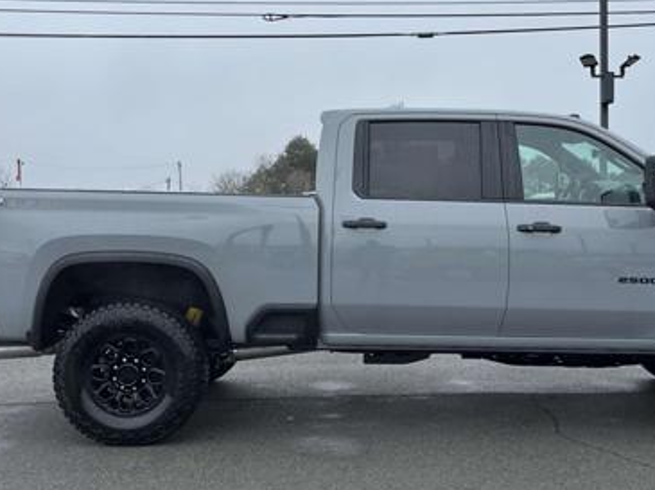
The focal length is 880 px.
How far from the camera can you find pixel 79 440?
593cm

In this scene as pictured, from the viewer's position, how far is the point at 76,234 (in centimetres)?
554

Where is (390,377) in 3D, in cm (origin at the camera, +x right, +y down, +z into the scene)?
(55, 116, 770)

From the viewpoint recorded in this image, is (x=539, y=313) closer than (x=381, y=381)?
Yes

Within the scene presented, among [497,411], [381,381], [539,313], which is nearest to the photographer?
[539,313]

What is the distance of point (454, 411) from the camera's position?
645 cm

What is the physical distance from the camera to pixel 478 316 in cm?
544

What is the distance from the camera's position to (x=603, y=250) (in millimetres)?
5318

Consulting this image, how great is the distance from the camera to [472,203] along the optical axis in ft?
17.9

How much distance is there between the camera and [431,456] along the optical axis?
5337 millimetres

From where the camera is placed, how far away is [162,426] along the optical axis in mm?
5612

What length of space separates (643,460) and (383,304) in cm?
183

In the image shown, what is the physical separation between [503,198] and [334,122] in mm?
1209

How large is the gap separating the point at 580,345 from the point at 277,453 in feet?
6.61

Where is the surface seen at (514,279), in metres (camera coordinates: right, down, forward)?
(1.15, 0.21, 5.36)

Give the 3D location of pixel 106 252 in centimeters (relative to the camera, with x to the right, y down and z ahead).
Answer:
(-134, 4, 554)

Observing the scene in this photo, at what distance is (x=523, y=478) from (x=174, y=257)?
246 centimetres

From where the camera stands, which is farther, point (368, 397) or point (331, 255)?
point (368, 397)

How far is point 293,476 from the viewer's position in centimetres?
505

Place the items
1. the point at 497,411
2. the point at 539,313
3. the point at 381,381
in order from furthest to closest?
the point at 381,381 → the point at 497,411 → the point at 539,313

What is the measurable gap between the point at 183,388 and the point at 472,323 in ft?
6.03

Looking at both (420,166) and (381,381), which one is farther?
(381,381)

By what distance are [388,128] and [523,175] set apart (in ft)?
3.04
